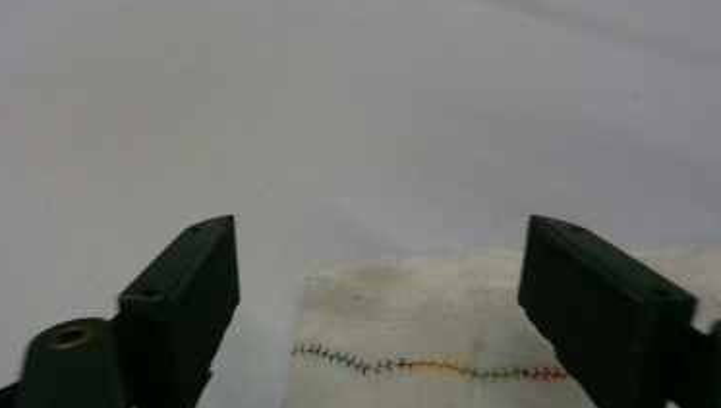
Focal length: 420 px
Question: Does the point at x=43, y=196 lie farther from the camera than the cloth at x=416, y=387?
Answer: Yes.

Question: Does the point at x=515, y=393 lie farther from the camera than the point at x=323, y=318?
Answer: No.

Question: Does the point at x=586, y=376 lie farther from the camera than the point at x=513, y=323?
Answer: No.

Question: Does the point at x=217, y=397 lie farther from the camera than the point at x=89, y=333?
Answer: Yes.

Question: Estimate how far the cloth at x=416, y=387 lies from the point at x=513, y=323 in the physical scene. Give it in millimetres. Digits only.
Answer: 34

Question: Estimate the distance that separates the point at x=43, y=196 and the point at x=586, y=376. Give it in millimetres. Digits only.
Answer: 217

Question: Could you tell me how far apart the point at x=89, y=333 and the point at x=515, y=393 really are? Give it in millimetres. Digits only.
Answer: 97

